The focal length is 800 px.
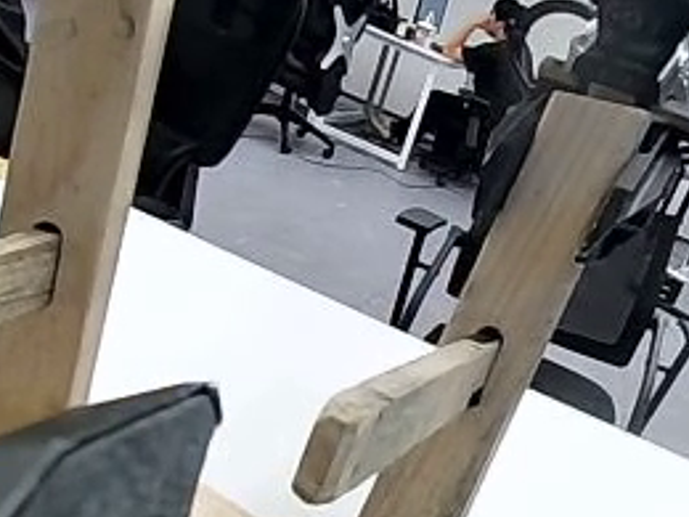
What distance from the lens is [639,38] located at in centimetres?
26.7

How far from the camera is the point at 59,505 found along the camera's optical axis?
0.07m

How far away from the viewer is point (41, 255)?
25.5 cm

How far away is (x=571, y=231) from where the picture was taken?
260 millimetres

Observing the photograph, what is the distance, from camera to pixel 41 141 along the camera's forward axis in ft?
0.86

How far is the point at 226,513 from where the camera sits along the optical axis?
1.283ft

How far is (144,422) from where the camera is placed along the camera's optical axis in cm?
8.4

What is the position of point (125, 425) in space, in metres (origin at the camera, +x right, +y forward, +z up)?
(-0.021, 0.081, -0.016)

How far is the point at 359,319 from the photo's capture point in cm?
68.9

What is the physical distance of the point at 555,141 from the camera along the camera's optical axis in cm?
25.3
